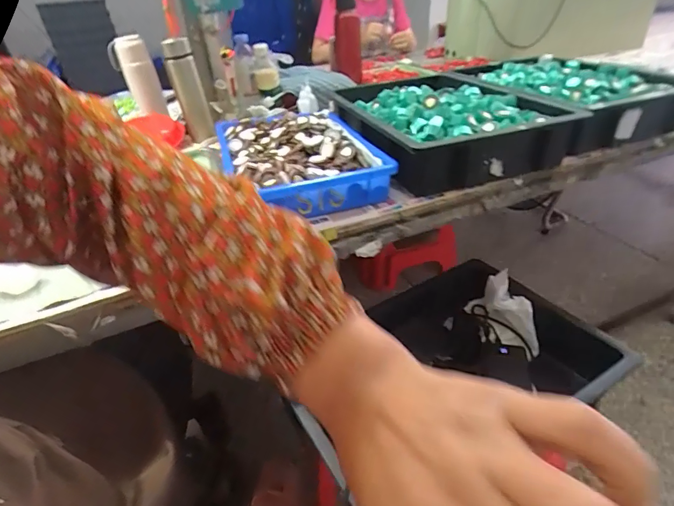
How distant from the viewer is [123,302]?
20.38 inches

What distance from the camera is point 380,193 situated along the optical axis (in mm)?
641

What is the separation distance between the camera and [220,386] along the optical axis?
1253mm

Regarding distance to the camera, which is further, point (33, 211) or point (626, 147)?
point (626, 147)

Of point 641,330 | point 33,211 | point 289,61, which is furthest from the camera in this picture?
point 641,330

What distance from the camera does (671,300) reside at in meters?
1.430

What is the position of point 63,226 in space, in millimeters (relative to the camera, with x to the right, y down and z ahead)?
(-163, -16, 244)

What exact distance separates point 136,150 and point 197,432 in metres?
1.104

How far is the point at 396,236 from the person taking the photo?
0.654 metres

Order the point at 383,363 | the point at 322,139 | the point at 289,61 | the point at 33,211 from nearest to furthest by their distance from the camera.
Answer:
the point at 383,363, the point at 33,211, the point at 322,139, the point at 289,61

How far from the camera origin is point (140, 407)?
21.24 inches

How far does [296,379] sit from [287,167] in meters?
0.497

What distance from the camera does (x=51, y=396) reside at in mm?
513

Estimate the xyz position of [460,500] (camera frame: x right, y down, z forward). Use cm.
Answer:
(4.2, 8.5, 14.0)

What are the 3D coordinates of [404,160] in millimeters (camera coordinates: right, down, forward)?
(119, -165, 728)

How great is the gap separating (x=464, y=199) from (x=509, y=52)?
154.0 cm

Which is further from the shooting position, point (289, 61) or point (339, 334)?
point (289, 61)

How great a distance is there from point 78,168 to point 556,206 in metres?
2.338

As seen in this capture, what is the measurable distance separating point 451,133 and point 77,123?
56.3 cm

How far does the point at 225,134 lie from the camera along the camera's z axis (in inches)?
32.68

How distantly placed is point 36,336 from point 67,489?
0.194 metres

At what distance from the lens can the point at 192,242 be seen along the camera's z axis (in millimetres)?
227

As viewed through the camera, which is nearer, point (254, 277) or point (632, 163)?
point (254, 277)
